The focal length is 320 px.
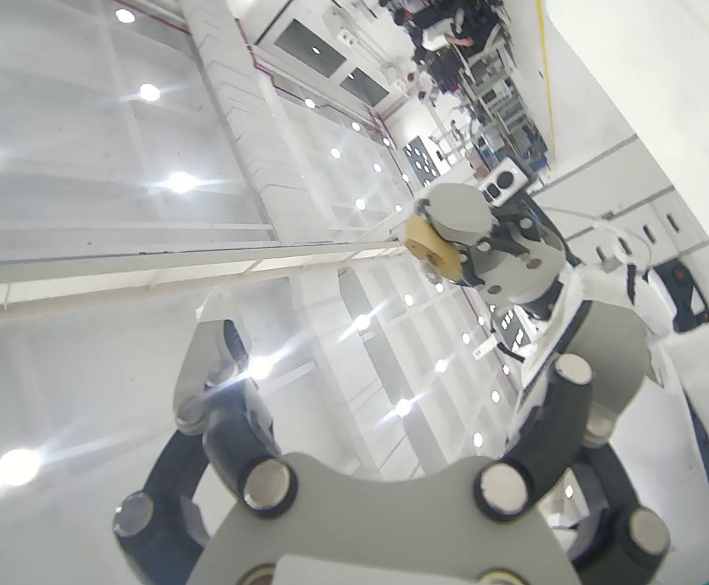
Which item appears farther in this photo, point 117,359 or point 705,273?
point 117,359

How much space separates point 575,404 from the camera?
0.080 metres

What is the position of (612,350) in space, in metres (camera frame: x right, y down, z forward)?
(0.075, 0.017, 0.087)

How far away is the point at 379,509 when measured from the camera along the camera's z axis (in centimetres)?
6.9

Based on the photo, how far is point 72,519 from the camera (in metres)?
2.223

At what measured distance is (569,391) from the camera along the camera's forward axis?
82 mm

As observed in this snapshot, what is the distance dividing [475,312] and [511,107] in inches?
162.26

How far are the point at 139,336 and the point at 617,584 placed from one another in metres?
3.518

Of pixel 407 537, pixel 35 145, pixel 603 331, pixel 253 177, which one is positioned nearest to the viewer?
pixel 407 537

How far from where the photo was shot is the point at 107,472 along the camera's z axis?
2.454 m

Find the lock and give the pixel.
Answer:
[434, 246]

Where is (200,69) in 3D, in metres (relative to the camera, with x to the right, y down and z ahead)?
(-2.237, -3.243, 4.433)

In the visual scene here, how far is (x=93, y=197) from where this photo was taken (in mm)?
3018

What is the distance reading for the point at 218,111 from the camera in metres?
4.340

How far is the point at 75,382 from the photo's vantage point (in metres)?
2.513

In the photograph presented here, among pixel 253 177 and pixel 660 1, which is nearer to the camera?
pixel 660 1

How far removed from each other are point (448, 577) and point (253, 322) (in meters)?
3.885

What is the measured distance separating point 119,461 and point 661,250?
443.6 cm
